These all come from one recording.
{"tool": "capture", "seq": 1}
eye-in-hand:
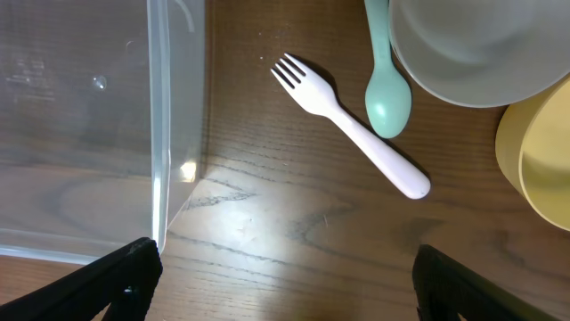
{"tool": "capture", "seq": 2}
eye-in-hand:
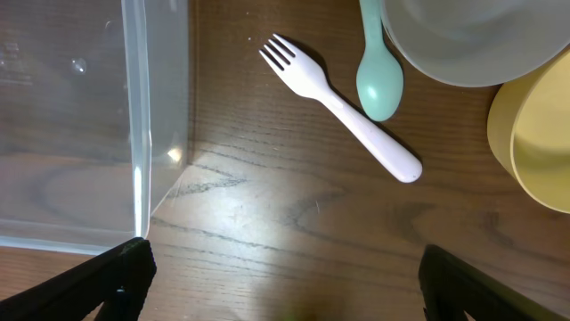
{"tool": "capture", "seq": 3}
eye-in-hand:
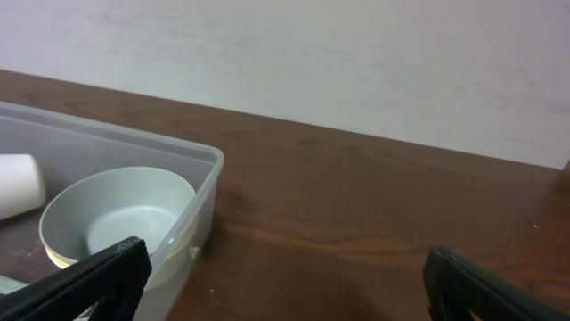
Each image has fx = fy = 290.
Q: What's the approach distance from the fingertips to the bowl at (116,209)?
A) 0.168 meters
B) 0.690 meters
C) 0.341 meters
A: A
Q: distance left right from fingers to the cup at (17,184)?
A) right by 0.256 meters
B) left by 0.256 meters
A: B
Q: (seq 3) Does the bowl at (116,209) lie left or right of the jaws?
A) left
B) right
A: A
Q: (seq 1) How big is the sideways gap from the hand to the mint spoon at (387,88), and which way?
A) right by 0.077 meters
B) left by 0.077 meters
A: A
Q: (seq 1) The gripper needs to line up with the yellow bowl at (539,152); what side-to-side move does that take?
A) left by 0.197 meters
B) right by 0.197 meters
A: B
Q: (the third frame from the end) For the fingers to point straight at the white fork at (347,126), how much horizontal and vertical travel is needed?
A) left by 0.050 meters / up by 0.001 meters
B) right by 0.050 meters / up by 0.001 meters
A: B
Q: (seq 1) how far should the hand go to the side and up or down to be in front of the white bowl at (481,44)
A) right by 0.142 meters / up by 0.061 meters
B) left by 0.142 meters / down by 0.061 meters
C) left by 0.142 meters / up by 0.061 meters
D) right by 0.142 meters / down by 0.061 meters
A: A
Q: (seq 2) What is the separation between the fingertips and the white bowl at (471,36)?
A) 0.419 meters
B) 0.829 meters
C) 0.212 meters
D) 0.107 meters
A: C
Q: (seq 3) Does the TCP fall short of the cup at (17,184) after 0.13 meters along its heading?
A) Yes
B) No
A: A
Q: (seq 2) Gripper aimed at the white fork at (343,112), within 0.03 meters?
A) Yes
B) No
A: B
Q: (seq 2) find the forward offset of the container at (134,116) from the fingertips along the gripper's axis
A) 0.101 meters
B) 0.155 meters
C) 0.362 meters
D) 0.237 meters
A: B
